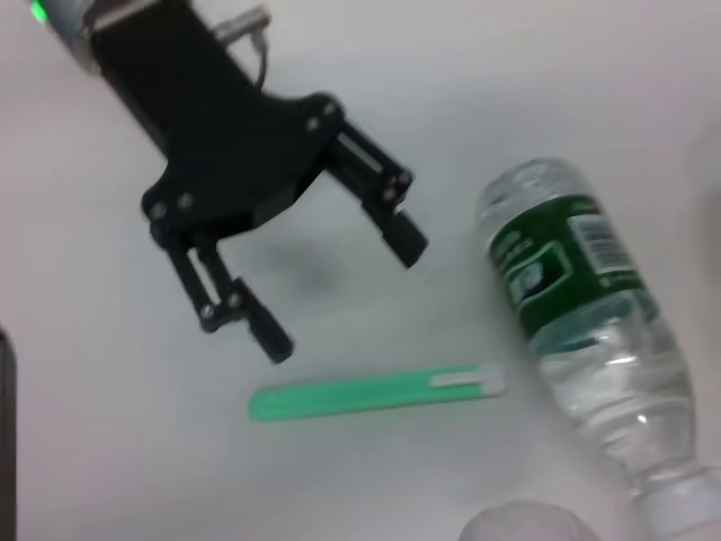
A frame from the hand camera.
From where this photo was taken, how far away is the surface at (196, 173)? Roughly 24.5cm from the viewpoint.
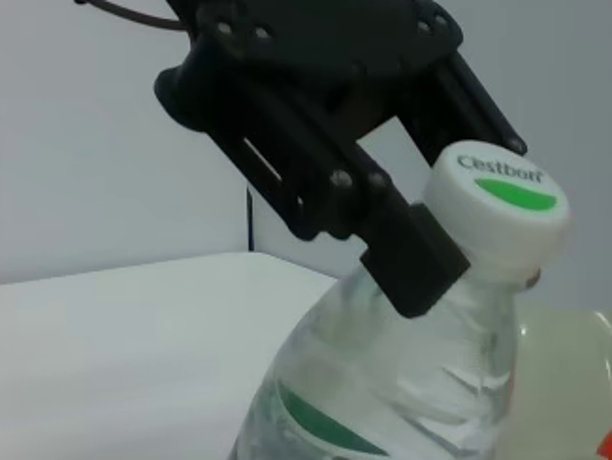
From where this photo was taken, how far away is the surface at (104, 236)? Roughly 88.5cm from the viewpoint.
